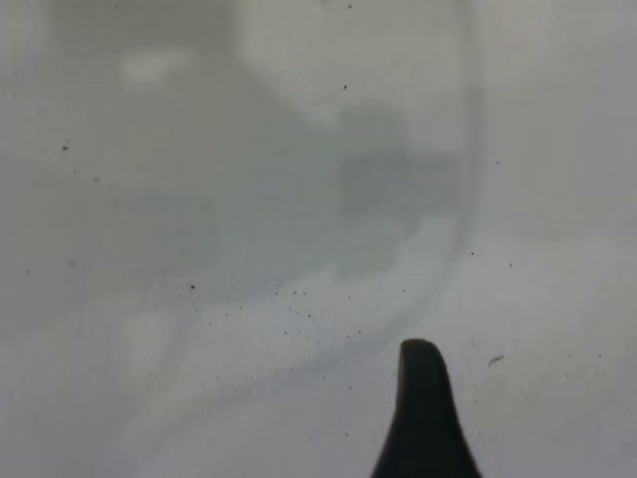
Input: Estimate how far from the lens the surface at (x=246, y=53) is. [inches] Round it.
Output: 7
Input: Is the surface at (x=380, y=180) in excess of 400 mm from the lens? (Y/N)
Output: N
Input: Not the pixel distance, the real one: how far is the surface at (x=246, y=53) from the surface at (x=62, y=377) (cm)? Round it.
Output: 12
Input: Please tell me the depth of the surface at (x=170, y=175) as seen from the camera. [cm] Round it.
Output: 18
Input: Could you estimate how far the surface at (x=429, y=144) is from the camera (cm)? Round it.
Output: 20
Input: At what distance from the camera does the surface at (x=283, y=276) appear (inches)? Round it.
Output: 8
